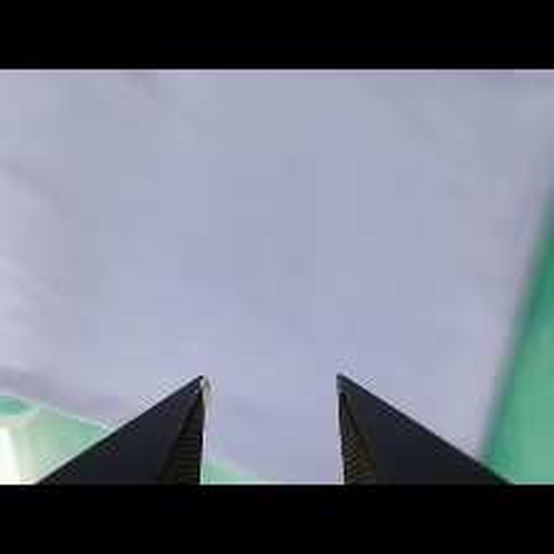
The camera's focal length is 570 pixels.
Q: Point x=87, y=164 or point x=310, y=110: which one is farther away from the camera?
A: point x=87, y=164
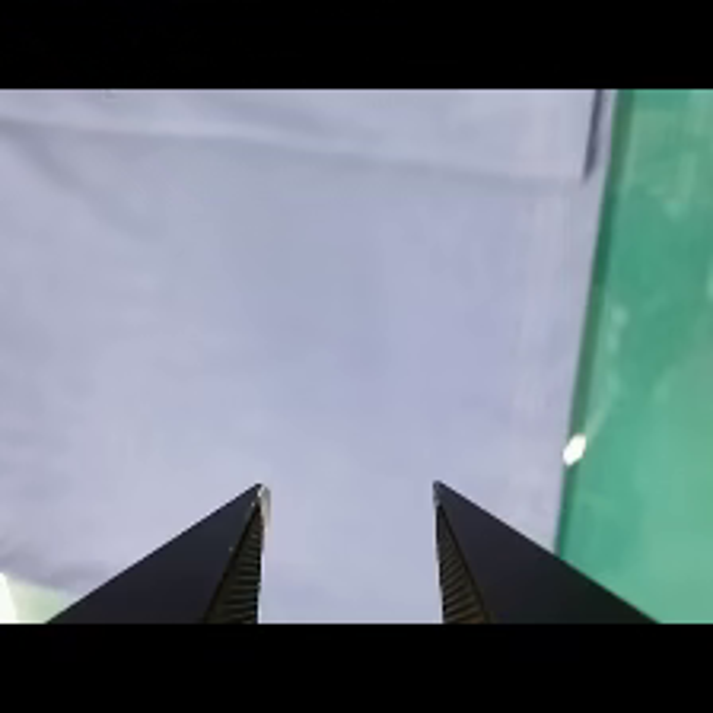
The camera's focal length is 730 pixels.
Q: Point x=211, y=479 or point x=370, y=160: which one is farther away from the camera?
A: point x=211, y=479
